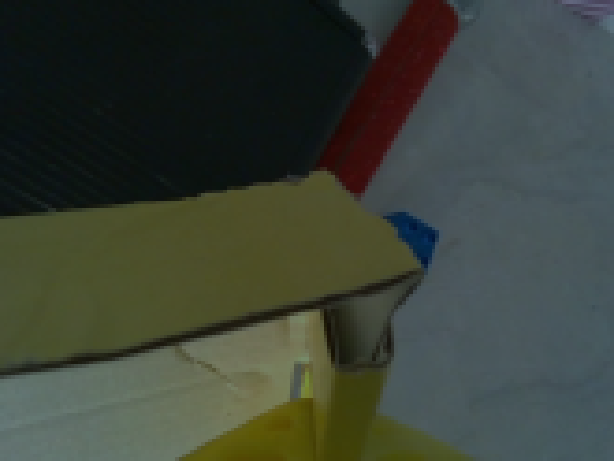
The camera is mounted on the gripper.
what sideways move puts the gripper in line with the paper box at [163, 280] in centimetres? Left: 2 centimeters
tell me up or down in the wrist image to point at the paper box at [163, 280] Up
